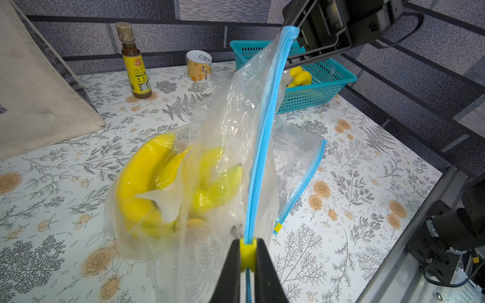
the can physical width	7.2 cm.
camera depth of the can	49.9 cm.
the yellow slider z distance from camera	8.1 cm.
